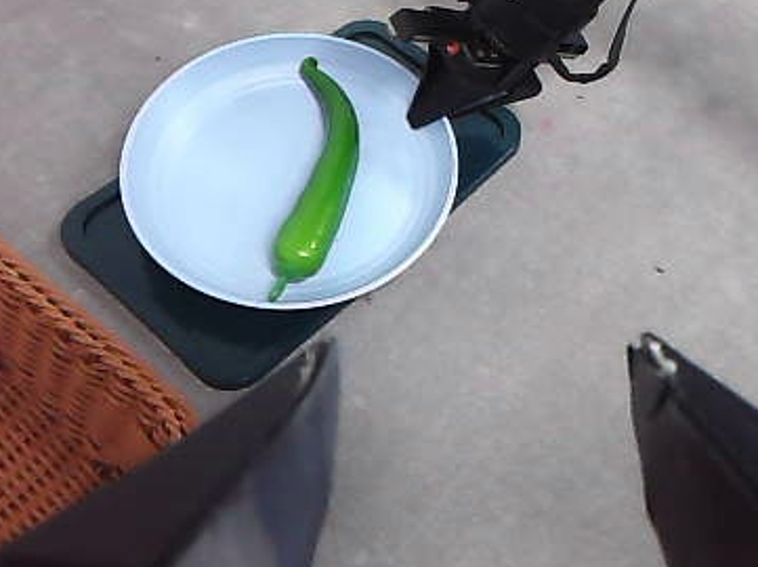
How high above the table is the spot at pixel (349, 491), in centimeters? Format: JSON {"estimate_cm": 0.0}
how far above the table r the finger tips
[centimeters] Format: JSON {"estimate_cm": 37.7}
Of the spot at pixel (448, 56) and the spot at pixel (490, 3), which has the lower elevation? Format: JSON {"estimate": "spot at pixel (448, 56)"}
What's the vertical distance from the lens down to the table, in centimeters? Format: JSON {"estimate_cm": 49.9}
